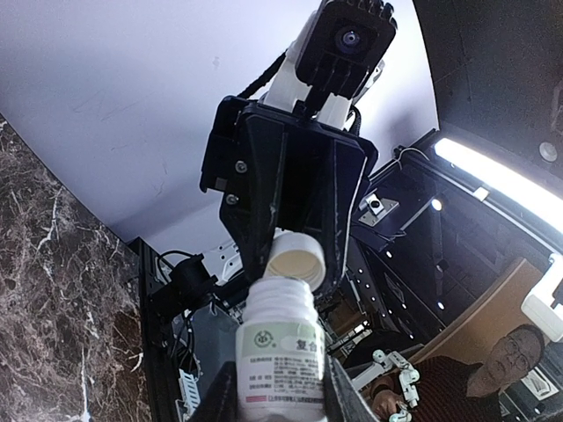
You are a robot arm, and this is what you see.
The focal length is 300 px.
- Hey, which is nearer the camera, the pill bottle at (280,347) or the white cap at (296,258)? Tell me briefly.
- Closer: the pill bottle
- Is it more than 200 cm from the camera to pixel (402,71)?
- no
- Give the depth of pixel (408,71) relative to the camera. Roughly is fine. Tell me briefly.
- That's 72 cm.
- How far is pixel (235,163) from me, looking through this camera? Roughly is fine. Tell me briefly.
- It's 16 cm away.
